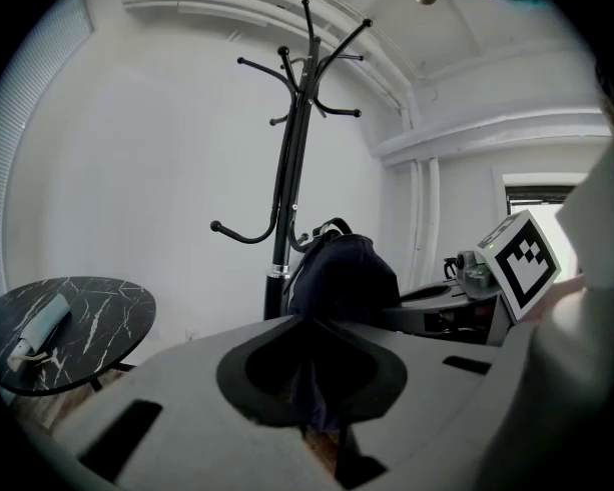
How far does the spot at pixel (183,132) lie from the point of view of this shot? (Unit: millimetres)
582
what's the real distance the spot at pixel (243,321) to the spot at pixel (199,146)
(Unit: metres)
1.089
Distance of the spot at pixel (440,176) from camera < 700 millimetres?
No.
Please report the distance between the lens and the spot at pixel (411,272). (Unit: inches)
48.0
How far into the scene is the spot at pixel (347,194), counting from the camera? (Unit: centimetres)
118.5
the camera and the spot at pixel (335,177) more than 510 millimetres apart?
Yes.
